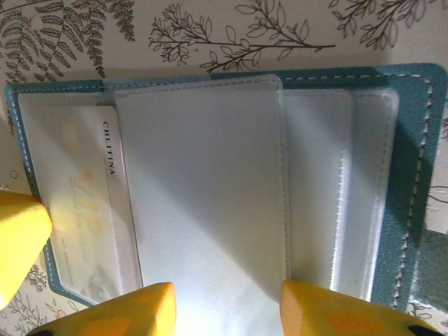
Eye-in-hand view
- how much the gripper must go left-right, up-down and front-back for touching the teal pouch seen at (x=414, y=153)? A rough figure will do. Tell me briefly.
- Looks like 46 millimetres to the right, 47 millimetres up and 0 millimetres forward.
